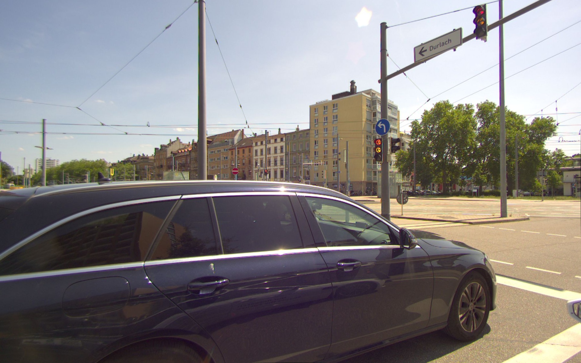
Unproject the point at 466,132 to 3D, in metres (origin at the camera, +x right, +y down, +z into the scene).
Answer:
(33.51, -9.52, 57.34)

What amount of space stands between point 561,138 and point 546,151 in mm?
51408

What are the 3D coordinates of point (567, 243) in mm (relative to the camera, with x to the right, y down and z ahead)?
(7397, 1538, 8011)

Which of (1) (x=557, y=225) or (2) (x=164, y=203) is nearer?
(2) (x=164, y=203)

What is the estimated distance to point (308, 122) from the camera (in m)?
78.6

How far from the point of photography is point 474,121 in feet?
227

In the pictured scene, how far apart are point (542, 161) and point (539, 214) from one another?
65.4 metres

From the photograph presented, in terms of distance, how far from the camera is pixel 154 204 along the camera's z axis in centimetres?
177

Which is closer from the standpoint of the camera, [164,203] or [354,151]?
[164,203]

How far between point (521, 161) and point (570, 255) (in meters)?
70.7

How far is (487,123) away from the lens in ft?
198

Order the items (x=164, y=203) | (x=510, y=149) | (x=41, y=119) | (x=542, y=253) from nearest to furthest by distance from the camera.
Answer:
(x=164, y=203) < (x=542, y=253) < (x=41, y=119) < (x=510, y=149)

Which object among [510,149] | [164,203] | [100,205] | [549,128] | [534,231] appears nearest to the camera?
[100,205]

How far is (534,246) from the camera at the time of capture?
7462mm

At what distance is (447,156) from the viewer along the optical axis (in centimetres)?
6276

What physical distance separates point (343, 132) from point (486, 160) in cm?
3003

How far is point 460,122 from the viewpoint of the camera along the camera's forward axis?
5926 centimetres

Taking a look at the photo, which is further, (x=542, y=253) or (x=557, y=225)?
(x=557, y=225)

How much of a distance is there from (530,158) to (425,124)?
78.0ft

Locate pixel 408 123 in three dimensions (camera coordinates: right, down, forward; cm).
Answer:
(2724, -1361, 7006)

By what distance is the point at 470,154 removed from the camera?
211 ft

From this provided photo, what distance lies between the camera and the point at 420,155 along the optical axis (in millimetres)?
64889

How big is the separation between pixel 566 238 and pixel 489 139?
71.6 m
